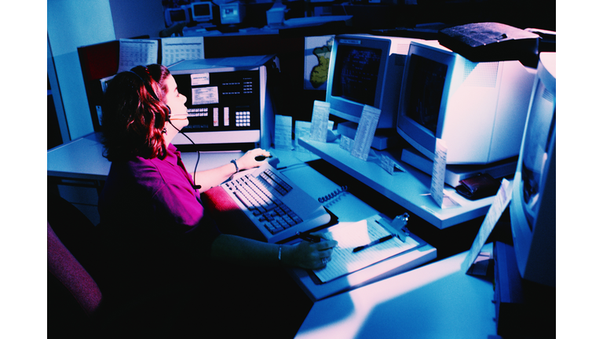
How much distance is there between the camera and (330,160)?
1374mm

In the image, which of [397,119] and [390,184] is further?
[397,119]

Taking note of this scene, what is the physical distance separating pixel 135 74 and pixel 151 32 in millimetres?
4074

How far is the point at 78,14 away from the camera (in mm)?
3445

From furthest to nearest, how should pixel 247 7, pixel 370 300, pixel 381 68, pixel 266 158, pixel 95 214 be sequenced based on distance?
pixel 247 7 → pixel 95 214 → pixel 266 158 → pixel 381 68 → pixel 370 300

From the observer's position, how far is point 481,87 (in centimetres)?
96

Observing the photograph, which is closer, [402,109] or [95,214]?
[402,109]

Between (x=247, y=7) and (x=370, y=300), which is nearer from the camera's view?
(x=370, y=300)

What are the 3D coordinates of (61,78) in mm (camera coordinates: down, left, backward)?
(-918, 2428, -3418)

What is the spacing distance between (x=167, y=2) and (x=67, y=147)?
4461 mm

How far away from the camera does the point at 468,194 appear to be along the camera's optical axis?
1010 mm

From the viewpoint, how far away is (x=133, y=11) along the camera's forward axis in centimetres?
409

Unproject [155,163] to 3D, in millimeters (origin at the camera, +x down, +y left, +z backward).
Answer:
(-19, 462, -1064)

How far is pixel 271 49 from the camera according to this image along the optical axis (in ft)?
7.02

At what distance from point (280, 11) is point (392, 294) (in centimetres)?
374

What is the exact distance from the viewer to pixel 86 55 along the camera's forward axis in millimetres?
2154

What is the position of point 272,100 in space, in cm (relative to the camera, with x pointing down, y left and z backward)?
(-39, 16, -190)

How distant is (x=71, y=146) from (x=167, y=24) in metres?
4.20

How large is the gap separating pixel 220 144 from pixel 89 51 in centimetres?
117

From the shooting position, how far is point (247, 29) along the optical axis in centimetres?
391

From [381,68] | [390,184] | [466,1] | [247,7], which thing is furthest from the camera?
[247,7]

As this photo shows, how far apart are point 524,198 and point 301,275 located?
1.83 feet

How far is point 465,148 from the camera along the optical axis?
3.35 feet
